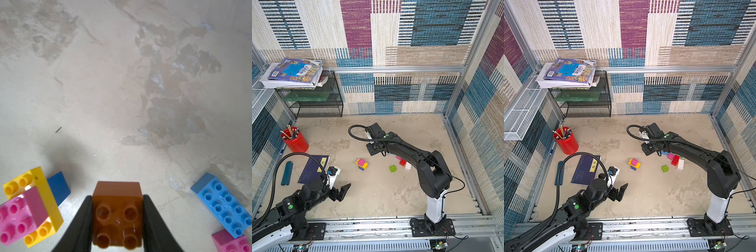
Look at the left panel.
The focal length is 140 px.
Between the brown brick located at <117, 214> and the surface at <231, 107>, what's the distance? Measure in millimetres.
About 209 millimeters.
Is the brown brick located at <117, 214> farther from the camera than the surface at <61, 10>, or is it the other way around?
The surface at <61, 10>.
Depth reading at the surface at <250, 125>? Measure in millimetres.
About 206 millimeters.
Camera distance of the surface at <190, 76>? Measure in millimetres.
About 210 millimeters.
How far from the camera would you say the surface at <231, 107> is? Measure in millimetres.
About 207 millimeters.
